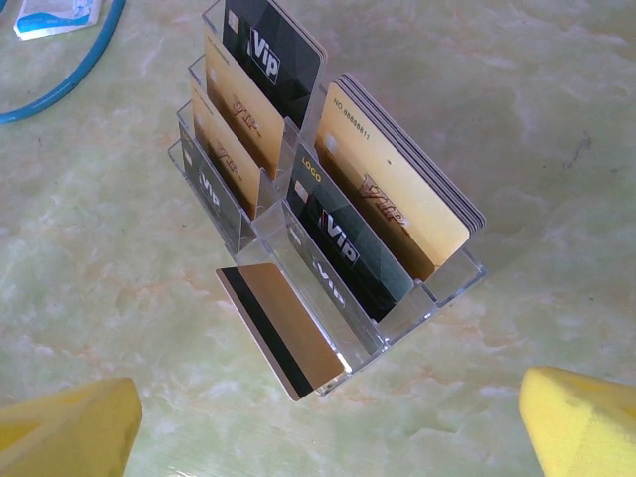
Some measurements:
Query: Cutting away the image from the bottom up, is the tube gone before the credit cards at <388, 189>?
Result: no
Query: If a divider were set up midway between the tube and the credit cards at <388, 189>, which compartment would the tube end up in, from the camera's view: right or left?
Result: left
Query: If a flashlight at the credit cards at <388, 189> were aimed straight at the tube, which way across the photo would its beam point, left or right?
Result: left
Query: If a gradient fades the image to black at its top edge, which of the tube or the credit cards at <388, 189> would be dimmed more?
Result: the tube
